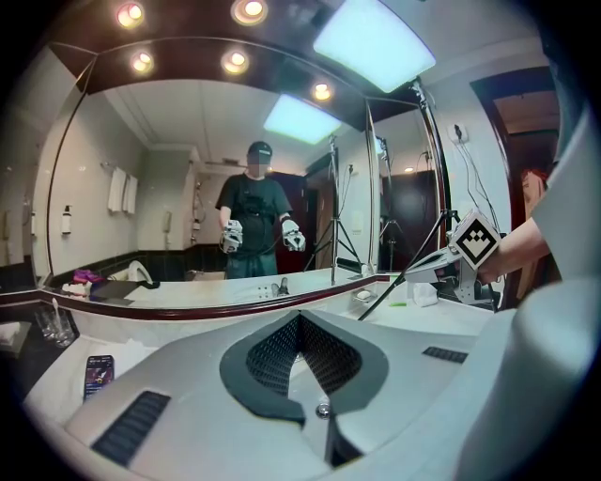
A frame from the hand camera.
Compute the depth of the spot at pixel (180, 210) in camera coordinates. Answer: About 135 centimeters from the camera.
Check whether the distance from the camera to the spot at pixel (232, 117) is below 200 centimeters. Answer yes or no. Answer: yes
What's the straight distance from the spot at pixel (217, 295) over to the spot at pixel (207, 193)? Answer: The distance is about 191 centimeters.
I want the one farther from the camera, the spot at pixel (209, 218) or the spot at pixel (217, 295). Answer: Probably the spot at pixel (209, 218).
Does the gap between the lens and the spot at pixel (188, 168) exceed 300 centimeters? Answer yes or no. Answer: no
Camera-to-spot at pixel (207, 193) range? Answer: Depth: 194 centimeters.
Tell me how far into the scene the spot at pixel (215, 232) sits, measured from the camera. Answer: The camera is 208 centimeters from the spot at pixel (215, 232).
